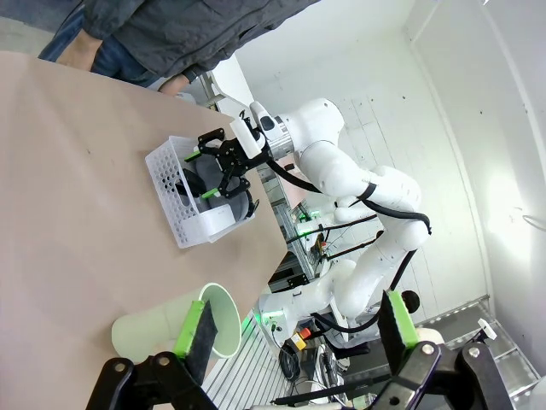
lens-to-point at x=539, y=230 distance	5.6 ft
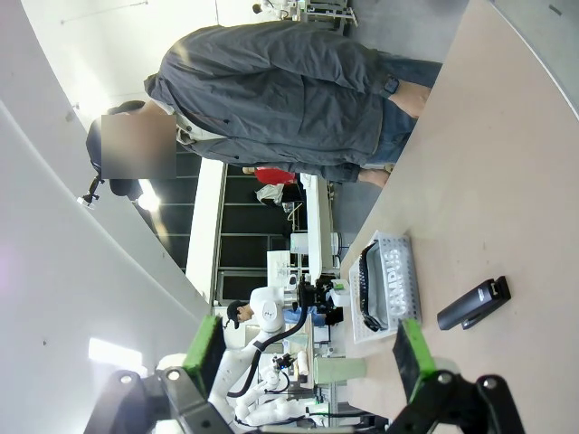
lens-to-point at x=47, y=248 distance	5.5 ft
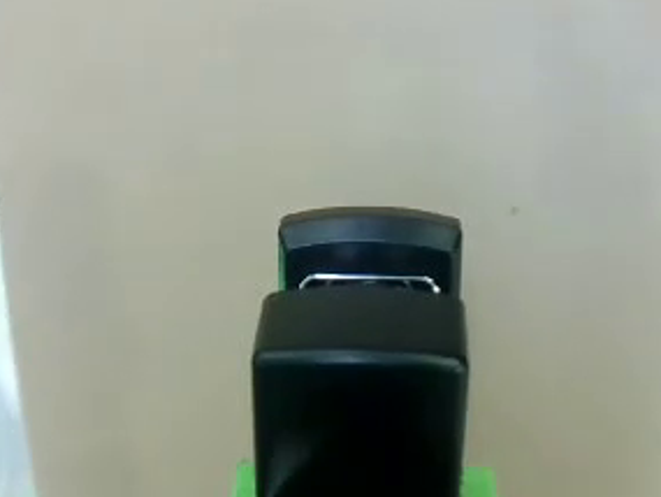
lens-to-point at x=587, y=319 distance	0.8 ft
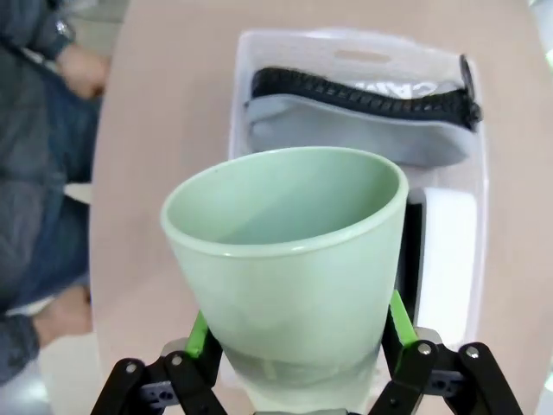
lens-to-point at x=352, y=296 distance	0.3 ft
